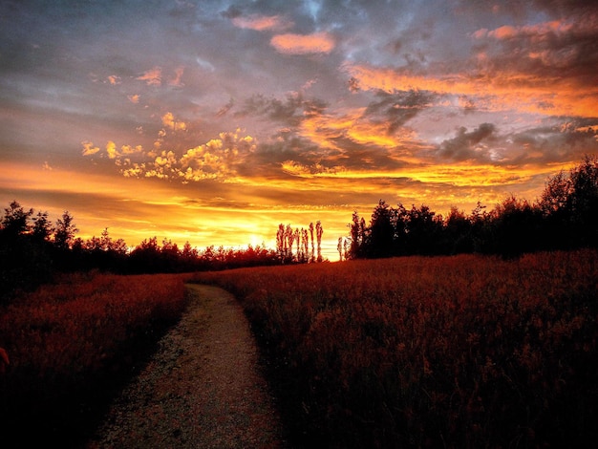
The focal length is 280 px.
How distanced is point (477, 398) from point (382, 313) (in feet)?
11.1

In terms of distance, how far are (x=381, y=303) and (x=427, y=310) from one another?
6.51 ft

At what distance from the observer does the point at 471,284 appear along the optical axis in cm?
916

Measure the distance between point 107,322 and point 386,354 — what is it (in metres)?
8.47

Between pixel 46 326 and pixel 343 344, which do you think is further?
pixel 46 326

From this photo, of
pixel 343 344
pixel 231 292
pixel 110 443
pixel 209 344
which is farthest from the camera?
pixel 231 292

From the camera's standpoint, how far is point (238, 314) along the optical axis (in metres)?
12.4

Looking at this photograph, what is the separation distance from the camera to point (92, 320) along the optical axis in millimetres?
8758

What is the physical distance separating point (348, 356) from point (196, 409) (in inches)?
122

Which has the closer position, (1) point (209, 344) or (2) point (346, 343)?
(2) point (346, 343)

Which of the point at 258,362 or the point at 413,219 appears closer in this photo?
the point at 258,362

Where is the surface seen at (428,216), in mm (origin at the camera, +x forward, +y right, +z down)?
(55812, 25986, -1630)

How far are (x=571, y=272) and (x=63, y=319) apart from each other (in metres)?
16.1

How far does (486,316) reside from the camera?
5.98m

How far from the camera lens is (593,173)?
75.9ft

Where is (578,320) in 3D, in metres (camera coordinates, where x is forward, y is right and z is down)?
(4.80, 4.83, 1.66)

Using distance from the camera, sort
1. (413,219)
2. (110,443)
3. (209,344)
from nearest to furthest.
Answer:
(110,443)
(209,344)
(413,219)

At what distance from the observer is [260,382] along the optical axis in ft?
20.5

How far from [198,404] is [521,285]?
370 inches

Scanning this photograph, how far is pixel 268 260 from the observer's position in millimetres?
75500

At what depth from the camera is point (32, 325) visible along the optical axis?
27.7ft

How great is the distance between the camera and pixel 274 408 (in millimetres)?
5258

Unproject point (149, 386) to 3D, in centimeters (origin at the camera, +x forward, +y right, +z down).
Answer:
(626, -337, 364)
